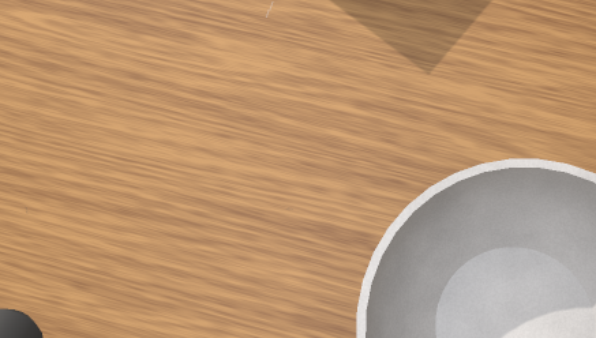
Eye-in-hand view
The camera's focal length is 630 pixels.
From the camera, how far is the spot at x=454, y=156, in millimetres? 243 mm
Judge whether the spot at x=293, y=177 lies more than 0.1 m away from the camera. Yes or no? yes
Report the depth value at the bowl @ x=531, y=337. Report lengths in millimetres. 218 mm
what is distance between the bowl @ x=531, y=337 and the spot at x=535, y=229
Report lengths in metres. 0.039 m
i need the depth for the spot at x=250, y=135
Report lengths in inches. 10.2 in
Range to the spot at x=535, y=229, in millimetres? 222 mm
